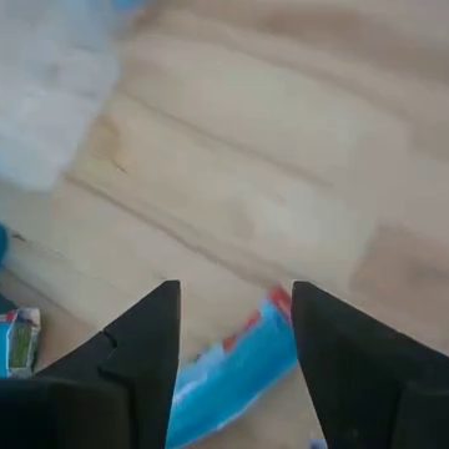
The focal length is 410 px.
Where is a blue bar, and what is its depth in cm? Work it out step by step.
Position in the image: (233, 362)
Opposite edges: (208, 349), (254, 402)
Span in pixels = sqrt((254 - 208)^2 + (402 - 349)^2) = 70 px
True span ≈ 3.7 cm
Depth = focal length * true span / span in pixels = 410 * 3.7 / 70 = 21.7 cm
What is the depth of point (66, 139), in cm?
31.4
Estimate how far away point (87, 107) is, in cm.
31.5
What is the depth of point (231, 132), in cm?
27.4
